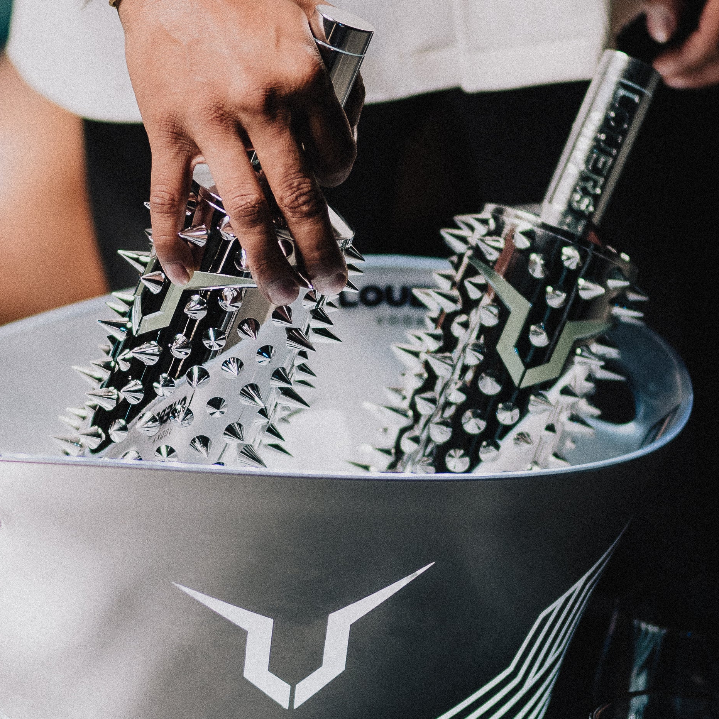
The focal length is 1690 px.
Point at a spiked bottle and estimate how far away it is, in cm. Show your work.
Position in the image: (523, 313)
Edge pixels: (444, 472), (646, 65)
Size in the image = sqrt((646 - 444)^2 + (472 - 65)^2) = 454 px
Physical size ≈ 22.7 cm
Depth = focal length * physical size / size in the image = 1690 * 22.7 / 454 = 84.5 cm
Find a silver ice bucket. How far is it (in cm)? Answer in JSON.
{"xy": [231, 618], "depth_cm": 68.7}
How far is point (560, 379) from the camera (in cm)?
85.0
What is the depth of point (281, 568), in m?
0.679
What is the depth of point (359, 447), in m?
0.983
